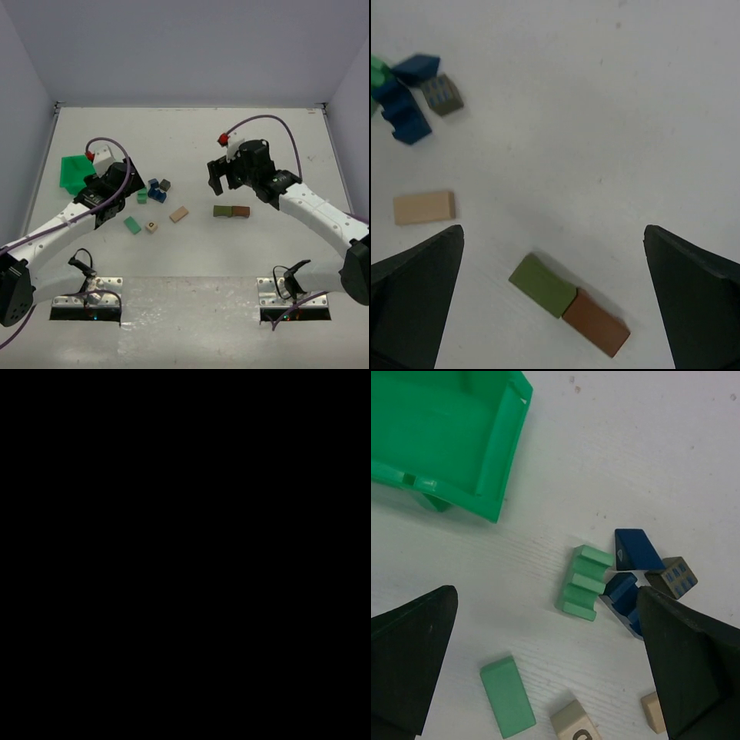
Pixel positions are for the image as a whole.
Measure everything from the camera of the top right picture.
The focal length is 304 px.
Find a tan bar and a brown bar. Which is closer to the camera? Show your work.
Tan bar: at (423, 207), depth ≈ 30.4 cm
Brown bar: at (595, 325), depth ≈ 27.2 cm
Depths: 27.2 < 30.4
Closer: brown bar
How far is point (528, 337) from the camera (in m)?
0.301
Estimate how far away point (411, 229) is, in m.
0.316
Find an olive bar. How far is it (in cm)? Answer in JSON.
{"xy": [543, 285], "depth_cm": 27.5}
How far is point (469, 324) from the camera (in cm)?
30.5
